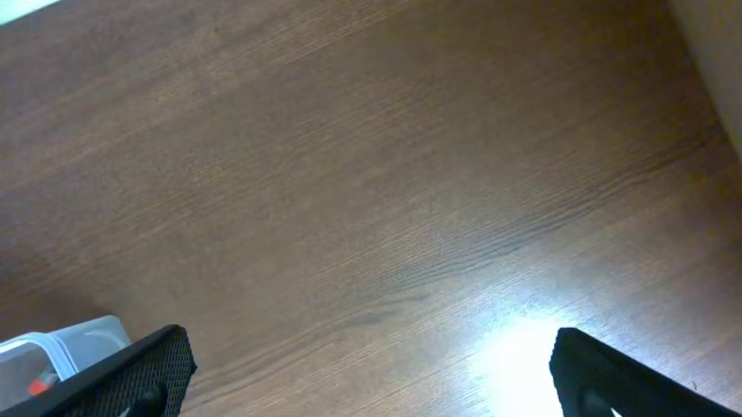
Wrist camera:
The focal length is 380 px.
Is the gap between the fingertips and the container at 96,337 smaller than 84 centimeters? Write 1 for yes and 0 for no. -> 1
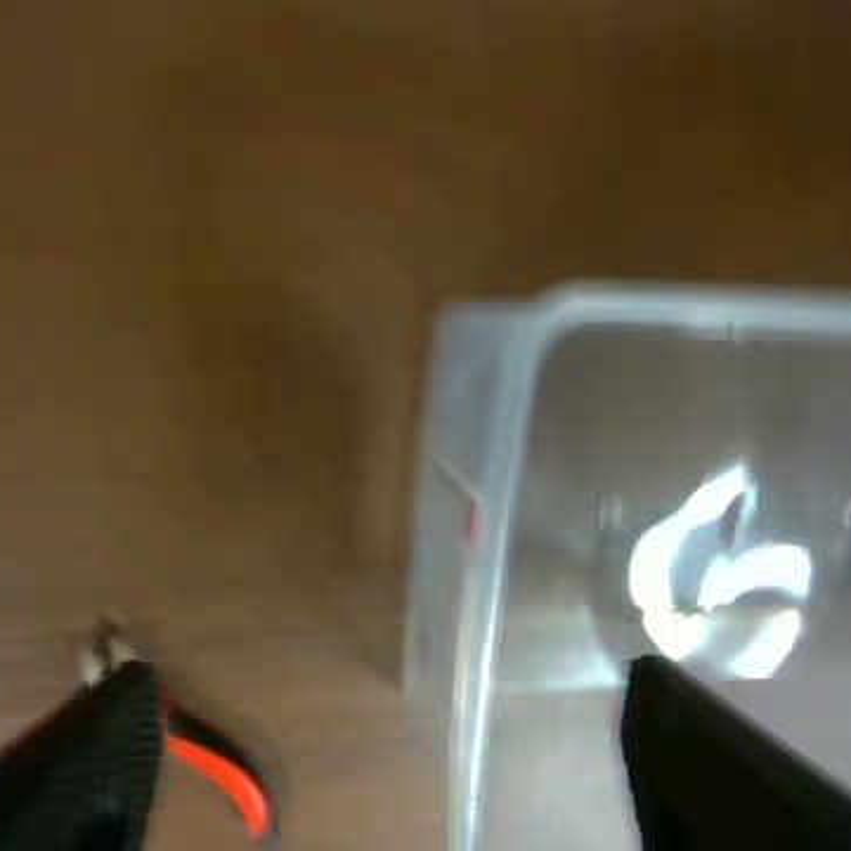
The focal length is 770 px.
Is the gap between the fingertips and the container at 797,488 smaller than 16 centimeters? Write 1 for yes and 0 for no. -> 0
